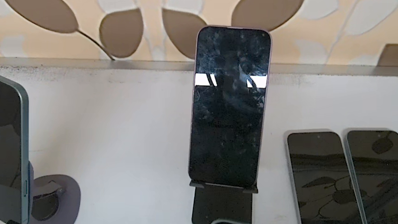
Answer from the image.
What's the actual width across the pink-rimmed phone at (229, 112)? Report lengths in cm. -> 6.9 cm
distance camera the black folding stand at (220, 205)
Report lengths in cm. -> 37.6 cm
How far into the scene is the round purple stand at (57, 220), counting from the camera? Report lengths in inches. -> 14.9 in
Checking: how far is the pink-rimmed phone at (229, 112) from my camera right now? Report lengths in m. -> 0.305 m
